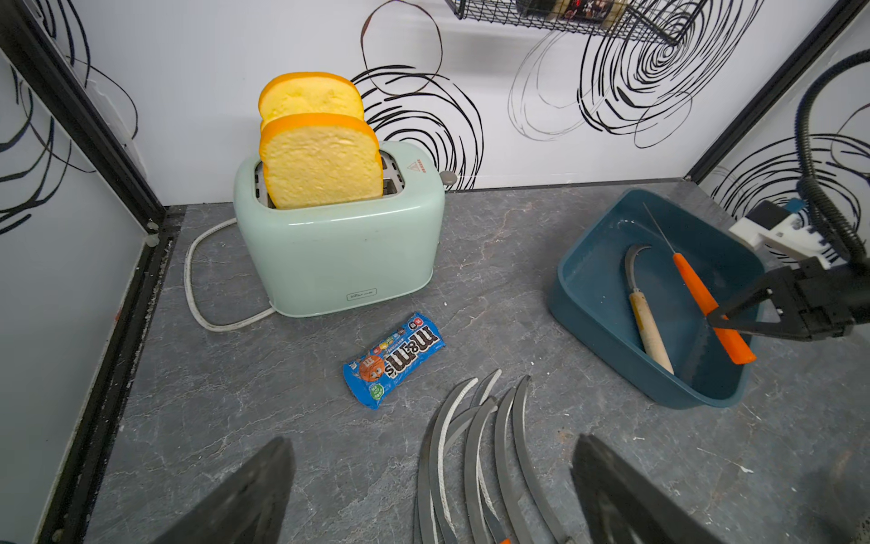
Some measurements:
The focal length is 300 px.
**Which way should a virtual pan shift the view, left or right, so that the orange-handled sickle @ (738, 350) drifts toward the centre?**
right

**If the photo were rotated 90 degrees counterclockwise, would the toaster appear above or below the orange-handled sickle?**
below

